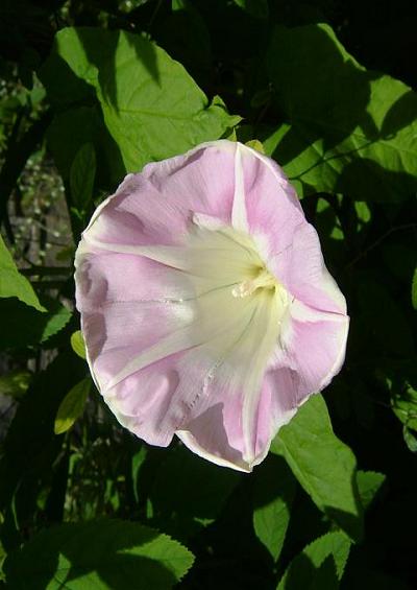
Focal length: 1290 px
Query: the depth at the sunlit leaf at 137,93 (centimeters)? Roughly is fine. Tell me briefly.
Result: Relative to the camera, the sunlit leaf at 137,93 sits at a depth of 26 centimetres.
